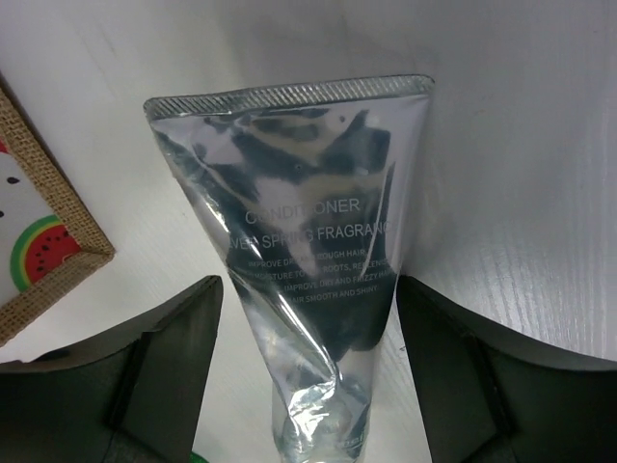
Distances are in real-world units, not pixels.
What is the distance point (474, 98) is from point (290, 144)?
0.05 metres

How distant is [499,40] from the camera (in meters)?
0.09

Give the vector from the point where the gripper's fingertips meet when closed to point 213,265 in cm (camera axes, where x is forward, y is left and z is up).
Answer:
(2.8, 4.5, 0.5)

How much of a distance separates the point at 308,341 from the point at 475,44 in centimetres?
9.8

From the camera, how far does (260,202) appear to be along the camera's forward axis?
0.10 meters

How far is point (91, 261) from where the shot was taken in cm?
18.6

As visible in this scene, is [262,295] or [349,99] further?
[262,295]

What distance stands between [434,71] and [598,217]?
0.07 metres

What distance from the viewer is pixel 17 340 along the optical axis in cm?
31.5

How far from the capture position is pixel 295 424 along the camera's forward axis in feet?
0.49

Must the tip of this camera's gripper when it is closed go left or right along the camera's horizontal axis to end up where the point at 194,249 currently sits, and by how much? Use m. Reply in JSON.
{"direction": "left", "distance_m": 0.053}

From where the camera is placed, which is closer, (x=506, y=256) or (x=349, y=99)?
(x=349, y=99)

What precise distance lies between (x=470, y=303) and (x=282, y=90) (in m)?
0.11

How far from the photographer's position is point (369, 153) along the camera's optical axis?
9.9cm

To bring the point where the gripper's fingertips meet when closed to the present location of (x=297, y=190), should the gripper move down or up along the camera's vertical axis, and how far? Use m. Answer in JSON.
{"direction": "up", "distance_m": 0.032}

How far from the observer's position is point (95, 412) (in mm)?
65

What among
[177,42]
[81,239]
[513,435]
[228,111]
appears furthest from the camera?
[81,239]

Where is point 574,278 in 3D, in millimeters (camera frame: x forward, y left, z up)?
(127, -89, -14)

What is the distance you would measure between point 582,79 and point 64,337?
33.8 cm

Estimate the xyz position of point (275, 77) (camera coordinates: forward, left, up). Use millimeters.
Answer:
(113, 11, 47)

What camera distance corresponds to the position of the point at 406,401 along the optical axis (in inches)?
8.03

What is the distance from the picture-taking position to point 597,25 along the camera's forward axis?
0.09 metres

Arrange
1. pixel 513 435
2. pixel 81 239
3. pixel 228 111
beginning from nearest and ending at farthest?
pixel 513 435 → pixel 228 111 → pixel 81 239

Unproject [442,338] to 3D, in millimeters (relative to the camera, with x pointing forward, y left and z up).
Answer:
(99, -34, -27)

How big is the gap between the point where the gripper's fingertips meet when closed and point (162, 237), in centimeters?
7.5

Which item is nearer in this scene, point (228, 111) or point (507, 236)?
point (228, 111)
